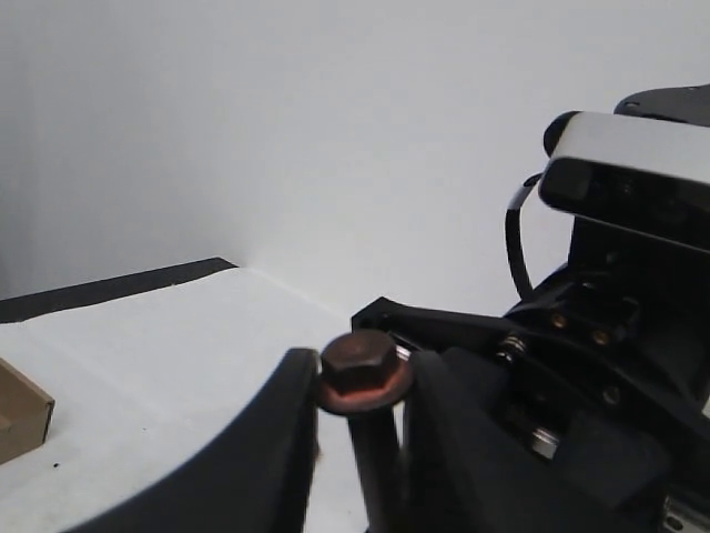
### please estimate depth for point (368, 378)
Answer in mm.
About 98 millimetres from the camera.

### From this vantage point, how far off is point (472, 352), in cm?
17.5 centimetres from the camera.

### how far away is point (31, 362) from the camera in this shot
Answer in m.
Estimated at 0.535 metres.

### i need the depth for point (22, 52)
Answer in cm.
About 100.1 centimetres from the camera.

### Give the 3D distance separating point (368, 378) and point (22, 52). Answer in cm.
Somewhere around 114.8 centimetres.

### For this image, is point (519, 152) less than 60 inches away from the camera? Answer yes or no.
yes

